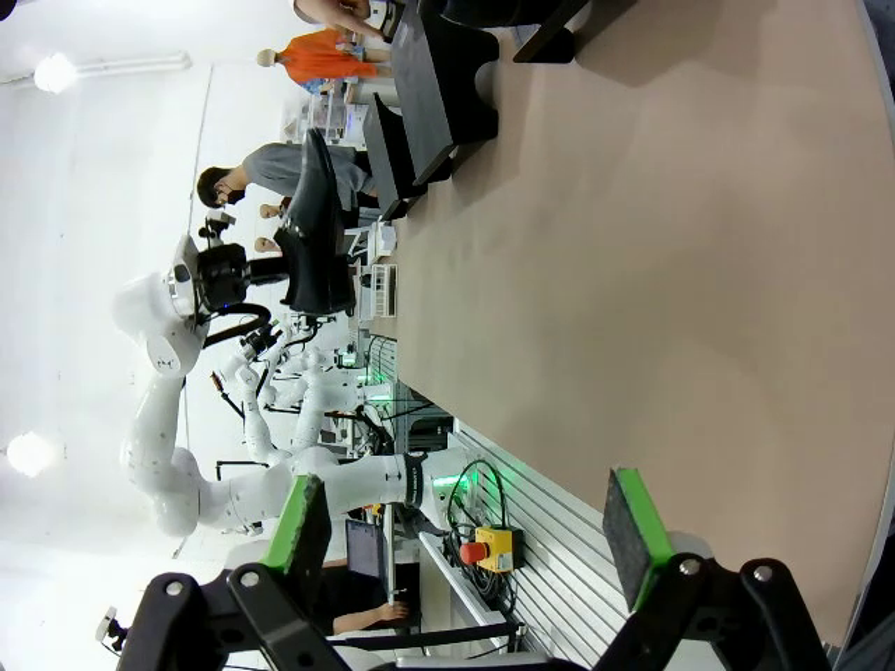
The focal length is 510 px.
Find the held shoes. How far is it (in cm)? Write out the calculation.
Position in the image: (315, 231)
Edge pixels: (279, 226), (342, 219)
Size in the image = sqrt((342 - 279)**2 + (226 - 219)**2) = 63 px
Real size ~ 9.2 cm
Depth = focal length * real size / size in the image = 510 * 9.2 / 63 = 74.5 cm
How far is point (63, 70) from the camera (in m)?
2.500
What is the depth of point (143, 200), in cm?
445.3
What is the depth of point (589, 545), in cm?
62.9
